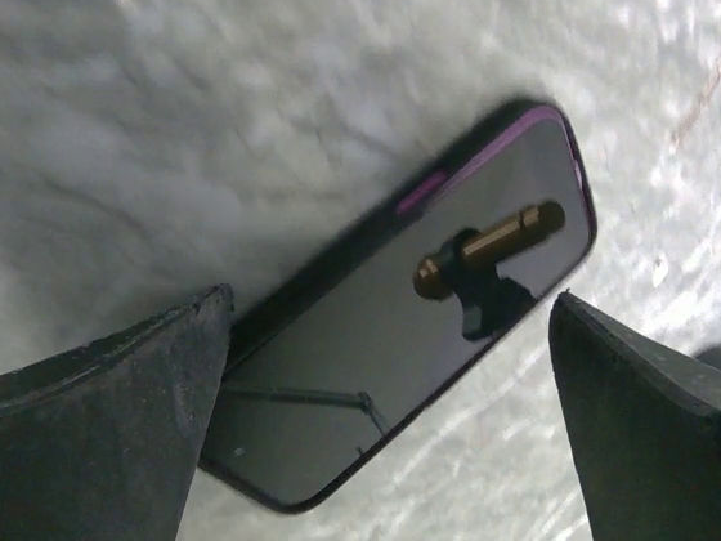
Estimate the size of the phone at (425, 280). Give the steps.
Physical size ≈ 15.6 cm
Edges: (212, 473), (576, 144)
Size in the image = √((576 - 212)² + (473 - 144)²) = 491 px
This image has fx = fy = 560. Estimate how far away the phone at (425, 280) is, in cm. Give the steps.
Depth = focal length · physical size / size in the image = 560 · 15.6 / 491 = 17.8 cm
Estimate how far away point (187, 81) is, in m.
0.124
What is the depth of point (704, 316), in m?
0.313
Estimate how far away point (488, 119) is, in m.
0.174
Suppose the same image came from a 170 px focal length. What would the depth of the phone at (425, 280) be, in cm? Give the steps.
Depth = focal length · physical size / size in the image = 170 · 15.6 / 491 = 5.4 cm
